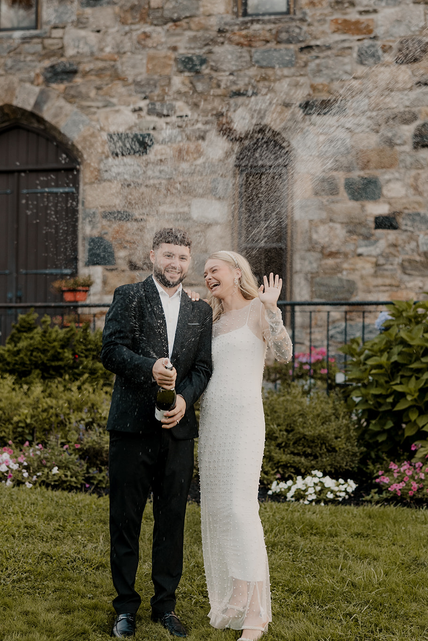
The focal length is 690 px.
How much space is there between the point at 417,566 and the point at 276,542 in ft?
2.60

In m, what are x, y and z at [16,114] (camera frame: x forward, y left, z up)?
(8.36, 2.42, 2.52)

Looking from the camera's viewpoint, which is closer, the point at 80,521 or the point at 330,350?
the point at 80,521

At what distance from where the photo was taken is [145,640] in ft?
9.47

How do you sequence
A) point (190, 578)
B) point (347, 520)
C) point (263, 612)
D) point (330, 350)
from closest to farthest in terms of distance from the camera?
point (263, 612) < point (190, 578) < point (347, 520) < point (330, 350)

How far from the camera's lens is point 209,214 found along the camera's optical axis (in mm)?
7891

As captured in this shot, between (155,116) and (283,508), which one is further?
(155,116)

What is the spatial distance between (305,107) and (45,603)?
6060 mm

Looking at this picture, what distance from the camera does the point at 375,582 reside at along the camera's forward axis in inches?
133

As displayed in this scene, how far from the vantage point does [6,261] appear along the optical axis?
8627mm

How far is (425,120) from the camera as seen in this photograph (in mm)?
7523

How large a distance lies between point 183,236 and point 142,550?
6.35 feet

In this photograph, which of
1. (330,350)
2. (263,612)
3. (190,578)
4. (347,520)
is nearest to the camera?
(263,612)

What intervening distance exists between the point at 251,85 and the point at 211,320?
17.6 feet

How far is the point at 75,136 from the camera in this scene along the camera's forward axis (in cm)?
803

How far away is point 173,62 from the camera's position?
26.0 feet

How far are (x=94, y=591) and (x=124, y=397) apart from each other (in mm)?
1087

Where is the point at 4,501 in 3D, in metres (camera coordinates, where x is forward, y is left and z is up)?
(4.46, 1.34, -1.16)

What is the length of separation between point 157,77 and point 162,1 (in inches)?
34.6

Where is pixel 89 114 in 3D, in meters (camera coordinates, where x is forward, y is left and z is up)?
(8.06, 1.47, 2.43)

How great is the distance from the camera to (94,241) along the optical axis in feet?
26.4

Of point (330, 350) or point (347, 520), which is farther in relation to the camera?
point (330, 350)

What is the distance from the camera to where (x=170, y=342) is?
9.72 feet
